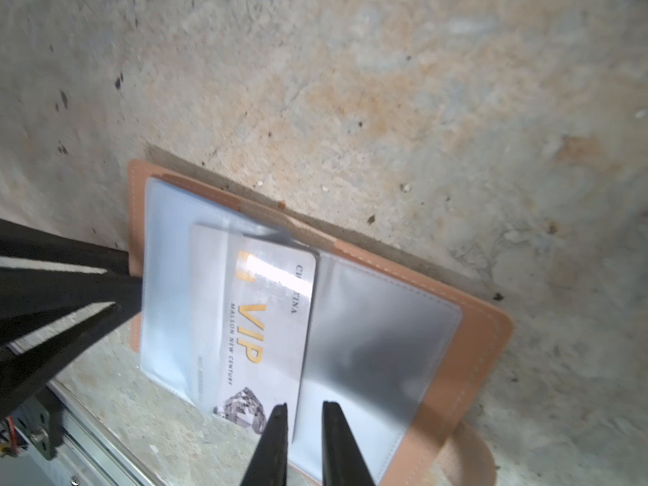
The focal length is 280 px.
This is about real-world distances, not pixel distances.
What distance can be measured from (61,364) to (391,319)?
0.14 metres

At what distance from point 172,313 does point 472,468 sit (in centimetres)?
13.8

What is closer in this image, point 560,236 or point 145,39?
point 560,236

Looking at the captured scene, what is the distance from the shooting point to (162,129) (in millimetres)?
127

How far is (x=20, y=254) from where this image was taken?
114 millimetres

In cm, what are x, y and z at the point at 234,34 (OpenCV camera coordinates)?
(-3.4, -7.2, 10.6)

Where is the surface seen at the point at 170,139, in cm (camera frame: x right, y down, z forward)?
(-7.1, -4.4, 12.6)

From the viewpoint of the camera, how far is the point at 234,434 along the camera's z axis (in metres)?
0.15

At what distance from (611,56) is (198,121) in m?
0.13

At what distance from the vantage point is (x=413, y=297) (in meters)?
0.09

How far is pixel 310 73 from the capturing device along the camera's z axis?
0.324 feet

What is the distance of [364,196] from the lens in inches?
3.89

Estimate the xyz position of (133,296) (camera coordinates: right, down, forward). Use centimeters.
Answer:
(-9.4, 2.5, 12.9)

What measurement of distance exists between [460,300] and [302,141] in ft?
0.24

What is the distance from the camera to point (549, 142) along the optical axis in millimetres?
80

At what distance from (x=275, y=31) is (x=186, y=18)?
4.1 centimetres

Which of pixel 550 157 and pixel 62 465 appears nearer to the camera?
pixel 550 157

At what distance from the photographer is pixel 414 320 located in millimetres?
94

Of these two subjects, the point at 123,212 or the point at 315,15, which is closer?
the point at 315,15

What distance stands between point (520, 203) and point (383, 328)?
0.05 meters

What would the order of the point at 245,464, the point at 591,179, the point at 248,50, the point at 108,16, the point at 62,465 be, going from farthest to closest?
the point at 62,465, the point at 245,464, the point at 108,16, the point at 248,50, the point at 591,179

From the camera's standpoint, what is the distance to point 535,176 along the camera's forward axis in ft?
0.27

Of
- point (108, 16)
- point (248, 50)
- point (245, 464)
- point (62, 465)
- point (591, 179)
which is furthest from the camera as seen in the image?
point (62, 465)
